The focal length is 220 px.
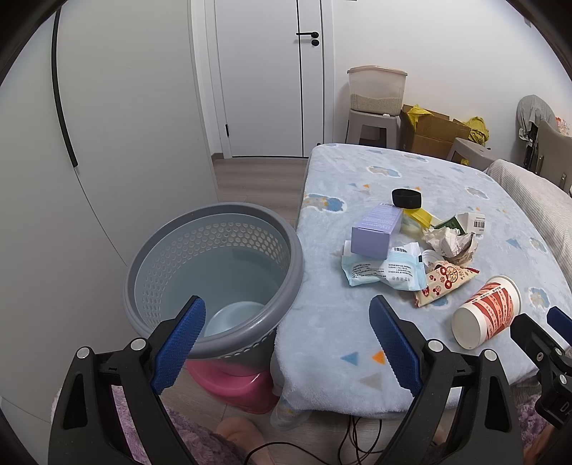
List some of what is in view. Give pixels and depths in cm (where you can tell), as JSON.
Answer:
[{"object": "plastic container", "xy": [377, 91], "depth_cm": 95.7}, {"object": "grey perforated bin", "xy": [215, 272], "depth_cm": 44.0}, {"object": "white door", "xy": [265, 79], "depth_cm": 125.1}, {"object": "cup", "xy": [486, 317]}, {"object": "cardboard box", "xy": [429, 132], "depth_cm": 96.2}, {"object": "pink stool", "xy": [232, 386], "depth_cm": 37.5}]

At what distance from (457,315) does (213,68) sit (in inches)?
75.59

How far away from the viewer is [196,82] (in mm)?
562

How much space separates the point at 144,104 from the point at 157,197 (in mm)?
273

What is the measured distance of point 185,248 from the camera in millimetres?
381

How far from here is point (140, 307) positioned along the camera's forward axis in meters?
0.249

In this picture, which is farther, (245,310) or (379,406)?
(245,310)

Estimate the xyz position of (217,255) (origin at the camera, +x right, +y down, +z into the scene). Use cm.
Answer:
(-13.9, 2.1, 42.3)

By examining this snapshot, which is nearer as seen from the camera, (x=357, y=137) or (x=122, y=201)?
(x=122, y=201)

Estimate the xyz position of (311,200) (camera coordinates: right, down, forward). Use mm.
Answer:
(43, -80, 392)

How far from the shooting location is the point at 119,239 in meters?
0.426

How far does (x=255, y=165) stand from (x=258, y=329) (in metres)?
1.587

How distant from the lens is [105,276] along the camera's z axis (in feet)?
1.266

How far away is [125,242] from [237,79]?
4.851 ft

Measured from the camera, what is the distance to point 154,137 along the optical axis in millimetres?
476

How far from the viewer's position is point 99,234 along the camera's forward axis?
363 millimetres

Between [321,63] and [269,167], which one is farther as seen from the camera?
[269,167]

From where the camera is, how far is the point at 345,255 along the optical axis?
28.1 cm
